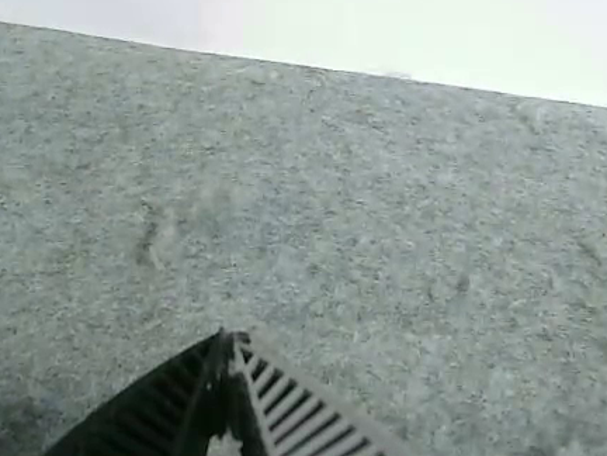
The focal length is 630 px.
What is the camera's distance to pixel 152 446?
0.313ft

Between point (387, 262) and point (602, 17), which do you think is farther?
point (602, 17)

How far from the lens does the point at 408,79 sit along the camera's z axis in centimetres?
45.0

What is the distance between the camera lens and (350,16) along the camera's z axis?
0.43 metres

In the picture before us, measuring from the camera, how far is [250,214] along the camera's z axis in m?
0.32

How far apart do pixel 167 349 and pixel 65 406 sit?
4.3 centimetres

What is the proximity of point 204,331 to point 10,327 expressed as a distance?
0.251 feet

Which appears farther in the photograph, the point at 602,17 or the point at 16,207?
the point at 602,17

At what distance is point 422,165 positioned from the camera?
0.37m

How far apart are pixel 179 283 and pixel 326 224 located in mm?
84

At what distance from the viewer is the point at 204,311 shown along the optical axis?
10.33 inches

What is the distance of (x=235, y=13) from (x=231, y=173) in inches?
5.82

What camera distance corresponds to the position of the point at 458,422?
236 millimetres

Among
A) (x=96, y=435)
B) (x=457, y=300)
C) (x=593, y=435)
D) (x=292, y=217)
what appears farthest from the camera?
(x=292, y=217)

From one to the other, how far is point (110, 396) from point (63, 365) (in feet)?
0.08

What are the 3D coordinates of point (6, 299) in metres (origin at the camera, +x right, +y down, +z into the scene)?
(-0.122, 0.029, 0.254)

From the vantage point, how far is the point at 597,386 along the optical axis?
259mm

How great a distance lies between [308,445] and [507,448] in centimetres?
16.0

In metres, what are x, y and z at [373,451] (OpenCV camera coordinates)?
(0.010, 0.033, 0.094)

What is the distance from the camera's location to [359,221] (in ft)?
1.06

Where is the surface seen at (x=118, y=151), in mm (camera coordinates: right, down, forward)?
(-102, -42, 345)

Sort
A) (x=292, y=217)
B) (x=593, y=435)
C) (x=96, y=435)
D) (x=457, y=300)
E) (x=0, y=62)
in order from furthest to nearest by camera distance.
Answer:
1. (x=0, y=62)
2. (x=292, y=217)
3. (x=457, y=300)
4. (x=593, y=435)
5. (x=96, y=435)
